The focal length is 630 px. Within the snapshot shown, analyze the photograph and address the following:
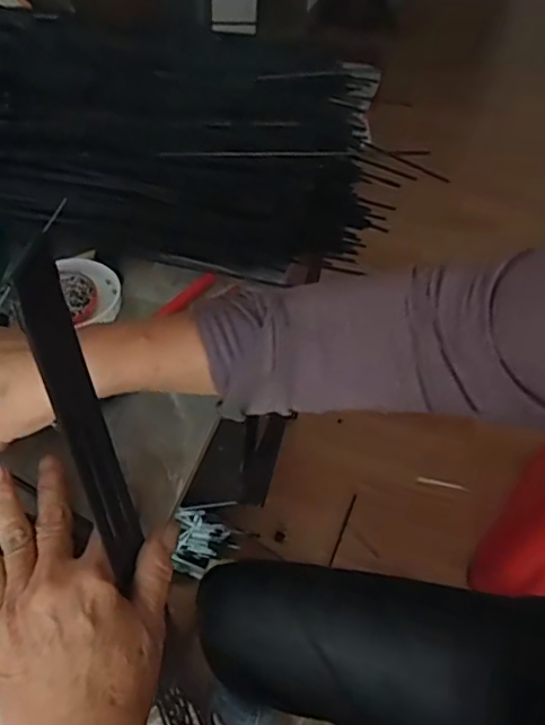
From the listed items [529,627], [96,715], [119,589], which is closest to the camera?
[96,715]

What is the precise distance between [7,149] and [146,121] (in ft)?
0.460

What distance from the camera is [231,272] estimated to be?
21.69 inches

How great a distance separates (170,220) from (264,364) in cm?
25.8

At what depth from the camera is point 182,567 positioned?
1175 mm

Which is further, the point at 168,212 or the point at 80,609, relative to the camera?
the point at 168,212

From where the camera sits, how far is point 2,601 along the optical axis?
302mm

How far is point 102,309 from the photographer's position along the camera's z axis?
19.81 inches

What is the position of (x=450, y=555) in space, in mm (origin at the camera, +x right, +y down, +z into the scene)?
(326, 366, 1286)

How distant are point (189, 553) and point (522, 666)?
2.475ft

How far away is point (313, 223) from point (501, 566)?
94.2cm

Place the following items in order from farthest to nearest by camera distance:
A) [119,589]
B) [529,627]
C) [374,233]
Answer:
[374,233]
[529,627]
[119,589]

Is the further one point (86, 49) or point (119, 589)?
point (86, 49)

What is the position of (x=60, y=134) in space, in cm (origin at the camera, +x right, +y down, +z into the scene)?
(-20.9, -22.4, 58.2)

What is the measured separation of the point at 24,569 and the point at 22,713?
67mm

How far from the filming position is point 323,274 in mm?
566

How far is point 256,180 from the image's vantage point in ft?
1.820

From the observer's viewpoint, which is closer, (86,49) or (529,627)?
(529,627)

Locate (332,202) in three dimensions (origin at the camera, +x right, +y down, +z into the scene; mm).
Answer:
(50, -149, 591)

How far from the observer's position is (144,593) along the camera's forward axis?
1.055 feet

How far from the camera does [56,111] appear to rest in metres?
0.593

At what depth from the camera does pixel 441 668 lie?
52.1 cm

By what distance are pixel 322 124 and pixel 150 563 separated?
1.362 ft
